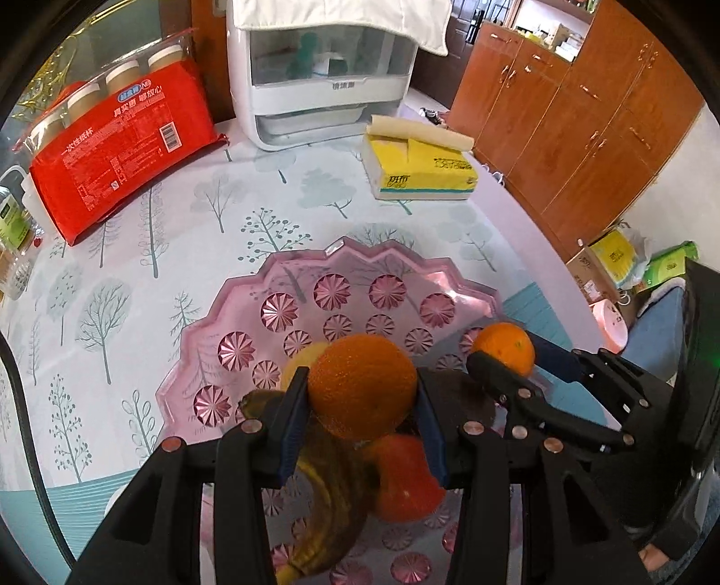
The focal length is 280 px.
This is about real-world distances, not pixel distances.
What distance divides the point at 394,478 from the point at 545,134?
70.83 inches

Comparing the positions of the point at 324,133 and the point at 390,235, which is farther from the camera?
the point at 324,133

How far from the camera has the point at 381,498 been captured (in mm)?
135

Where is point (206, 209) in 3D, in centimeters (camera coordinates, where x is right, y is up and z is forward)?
(-18.2, 11.5, 28.3)

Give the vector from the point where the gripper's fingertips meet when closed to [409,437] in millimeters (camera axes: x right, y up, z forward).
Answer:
(32, -48, 26)

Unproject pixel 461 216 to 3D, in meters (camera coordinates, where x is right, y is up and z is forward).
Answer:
(0.133, 0.116, 0.329)

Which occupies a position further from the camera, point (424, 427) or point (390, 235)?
point (390, 235)

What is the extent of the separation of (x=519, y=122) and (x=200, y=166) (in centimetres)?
176.5

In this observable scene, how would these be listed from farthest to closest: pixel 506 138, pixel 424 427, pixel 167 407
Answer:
pixel 506 138 > pixel 167 407 > pixel 424 427

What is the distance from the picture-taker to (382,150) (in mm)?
290

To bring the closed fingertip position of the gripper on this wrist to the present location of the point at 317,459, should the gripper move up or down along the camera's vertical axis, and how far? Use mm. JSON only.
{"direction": "down", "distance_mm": 42}

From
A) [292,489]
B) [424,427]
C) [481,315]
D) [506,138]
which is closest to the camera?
[424,427]

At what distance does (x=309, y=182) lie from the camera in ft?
1.050

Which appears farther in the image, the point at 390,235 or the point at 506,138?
the point at 506,138

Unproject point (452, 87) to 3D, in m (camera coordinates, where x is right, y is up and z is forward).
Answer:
(0.881, 2.050, 1.889)

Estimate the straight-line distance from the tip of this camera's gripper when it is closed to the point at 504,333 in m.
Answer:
0.095

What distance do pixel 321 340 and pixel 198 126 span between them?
350mm

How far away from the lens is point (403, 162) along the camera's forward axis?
0.935ft

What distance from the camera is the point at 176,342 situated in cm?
21.4

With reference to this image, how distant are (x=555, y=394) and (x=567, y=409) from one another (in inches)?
1.06

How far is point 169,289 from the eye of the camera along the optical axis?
235 millimetres

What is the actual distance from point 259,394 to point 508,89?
196.6 centimetres

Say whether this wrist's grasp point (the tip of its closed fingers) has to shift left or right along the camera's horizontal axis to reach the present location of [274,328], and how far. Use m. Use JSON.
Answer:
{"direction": "left", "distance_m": 0.061}

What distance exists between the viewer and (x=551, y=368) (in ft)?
0.477

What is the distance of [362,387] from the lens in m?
0.093

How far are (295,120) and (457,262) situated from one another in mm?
282

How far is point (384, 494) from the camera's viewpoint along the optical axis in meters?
0.135
